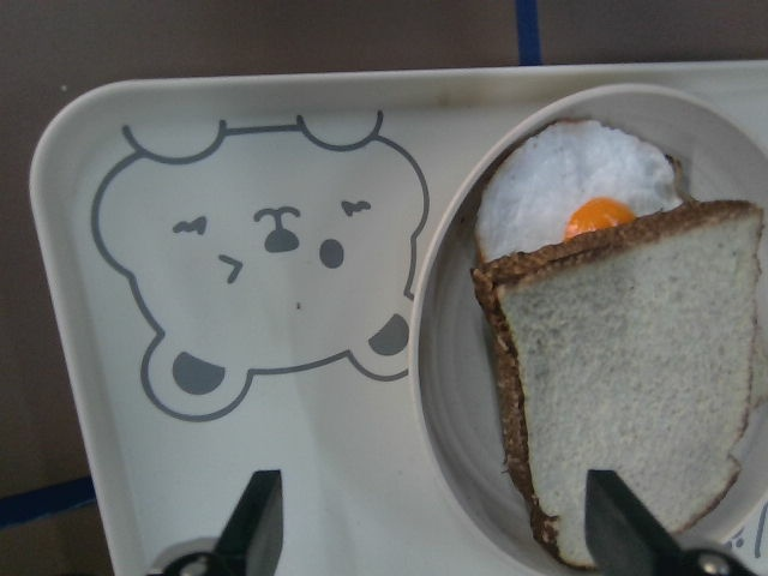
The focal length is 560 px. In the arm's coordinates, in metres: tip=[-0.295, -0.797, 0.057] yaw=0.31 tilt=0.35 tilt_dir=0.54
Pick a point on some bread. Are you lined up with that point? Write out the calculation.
Bread: at (622, 324)
Spot straight below the gripper: (372, 437)
Offset right in the image: about 0.075 m
Offset up in the image: about 0.044 m
Image right, in the arm's axes = (cos(yaw), sin(yaw)) = (cos(0.31), sin(0.31)) = (0.952, 0.305)
Image up, in the arm's axes = (-sin(yaw), cos(yaw)) = (-0.305, 0.952)
Move = offset right * image right + offset up * image up = 0.075 * (0.952, 0.305) + 0.044 * (-0.305, 0.952) = (0.058, 0.065) m
New position = tip + move = (-0.295, -0.797) + (0.058, 0.065) = (-0.237, -0.732) m
Distance to move = sqrt(0.058^2 + 0.065^2) = 0.087 m
Lined up (within 0.02 m)? 0.087 >= 0.02, so no
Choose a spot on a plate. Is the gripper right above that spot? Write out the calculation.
Plate: at (724, 165)
Spot straight below the gripper: (372, 437)
Offset right in the image: about 0.153 m
Offset up in the image: about 0.106 m
Image right, in the arm's axes = (cos(yaw), sin(yaw)) = (cos(0.31), sin(0.31)) = (0.952, 0.305)
Image up, in the arm's axes = (-sin(yaw), cos(yaw)) = (-0.305, 0.952)
Move = offset right * image right + offset up * image up = 0.153 * (0.952, 0.305) + 0.106 * (-0.305, 0.952) = (0.113, 0.148) m
New position = tip + move = (-0.295, -0.797) + (0.113, 0.148) = (-0.182, -0.649) m
Distance to move = sqrt(0.113^2 + 0.148^2) = 0.186 m
Lined up (within 0.02 m)? 0.186 >= 0.02, so no
